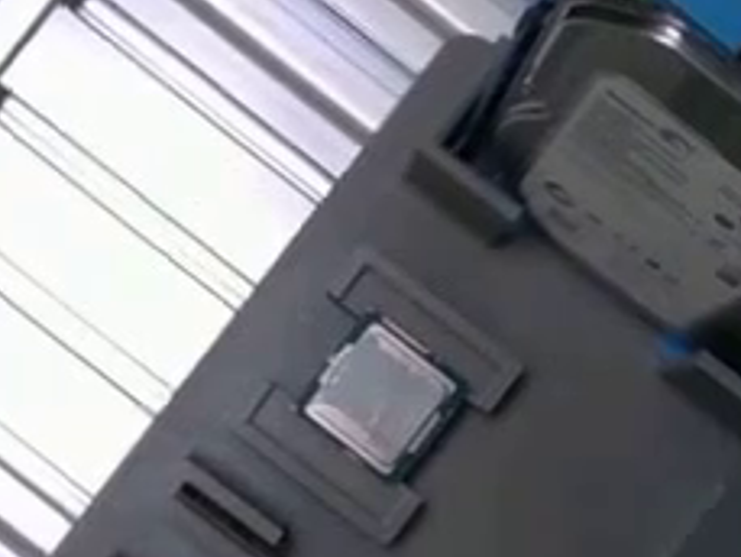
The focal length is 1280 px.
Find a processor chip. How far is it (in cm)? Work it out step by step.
Pixel: (383, 399)
Edge pixels: (331, 358), (436, 439)
Size in pixels = √((436 - 331)² + (439 - 358)²) = 133 px
True size ≈ 3.7 cm
Distance from the camera = focal length · true size / size in pixels = 1280 · 3.7 / 133 = 35.6 cm
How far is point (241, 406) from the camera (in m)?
0.360
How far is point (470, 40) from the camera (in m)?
0.372
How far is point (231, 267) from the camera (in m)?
0.373
